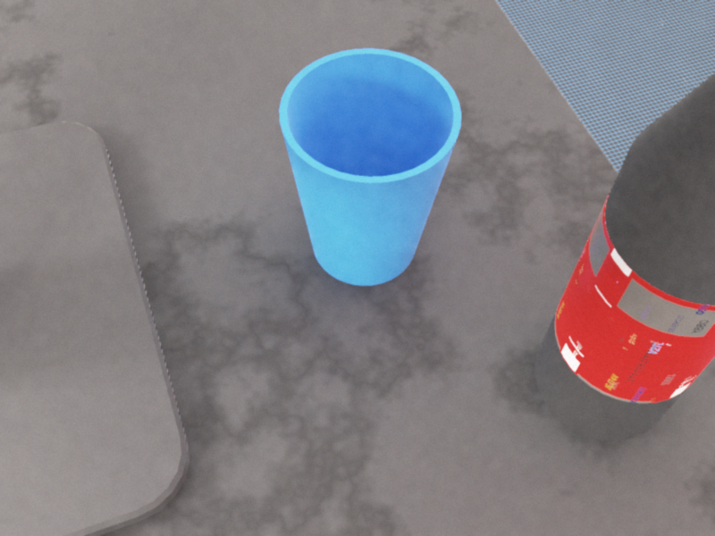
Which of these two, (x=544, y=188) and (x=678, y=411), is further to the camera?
(x=544, y=188)

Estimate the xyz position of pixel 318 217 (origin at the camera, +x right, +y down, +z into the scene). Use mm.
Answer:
(-16, -21, 346)

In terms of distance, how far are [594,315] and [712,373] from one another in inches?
4.42

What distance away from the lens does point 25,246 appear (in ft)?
1.266

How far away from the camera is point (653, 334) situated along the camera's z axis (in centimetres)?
27.4

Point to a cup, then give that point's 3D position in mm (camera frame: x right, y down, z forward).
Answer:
(368,138), at (5, -61, 380)

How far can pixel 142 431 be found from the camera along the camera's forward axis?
337mm

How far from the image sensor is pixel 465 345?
37.3cm

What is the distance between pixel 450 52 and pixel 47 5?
0.244 metres

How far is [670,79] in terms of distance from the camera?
148.5cm

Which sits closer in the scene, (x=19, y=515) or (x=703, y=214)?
(x=703, y=214)

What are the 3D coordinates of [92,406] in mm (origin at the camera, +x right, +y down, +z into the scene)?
(-111, 58, 343)

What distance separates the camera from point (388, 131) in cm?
37.5

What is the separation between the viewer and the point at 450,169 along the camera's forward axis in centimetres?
43.0

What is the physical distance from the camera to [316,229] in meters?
0.359

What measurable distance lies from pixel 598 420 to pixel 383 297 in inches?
4.39

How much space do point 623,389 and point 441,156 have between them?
112 mm

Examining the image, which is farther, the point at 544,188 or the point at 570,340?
the point at 544,188
